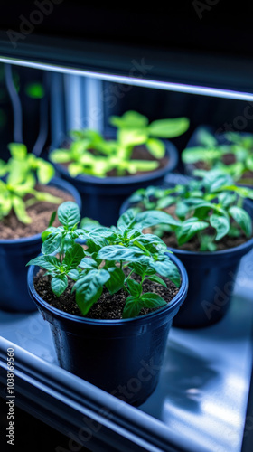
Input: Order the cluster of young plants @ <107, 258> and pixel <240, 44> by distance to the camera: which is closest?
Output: pixel <240, 44>
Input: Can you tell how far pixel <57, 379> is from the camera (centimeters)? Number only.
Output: 52.5
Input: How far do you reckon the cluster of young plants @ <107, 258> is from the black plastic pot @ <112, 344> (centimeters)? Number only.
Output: 8.0
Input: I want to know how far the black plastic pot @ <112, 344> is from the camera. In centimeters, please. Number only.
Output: 55.0
